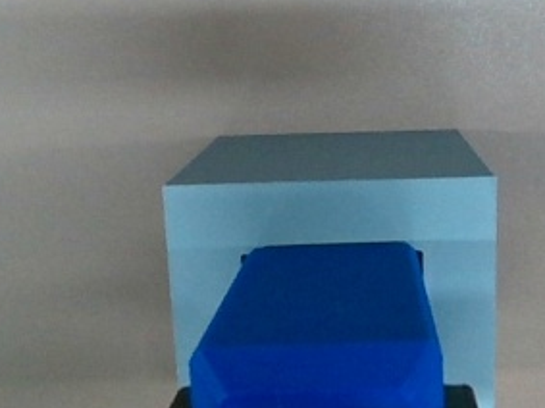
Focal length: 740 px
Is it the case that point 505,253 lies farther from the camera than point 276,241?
yes

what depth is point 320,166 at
0.218 m

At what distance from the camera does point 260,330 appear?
0.150 m

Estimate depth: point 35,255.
0.300 m

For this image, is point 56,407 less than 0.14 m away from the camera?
no

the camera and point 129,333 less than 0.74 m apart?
yes

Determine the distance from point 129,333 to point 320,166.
0.125 m

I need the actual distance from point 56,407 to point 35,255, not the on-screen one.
0.063 m

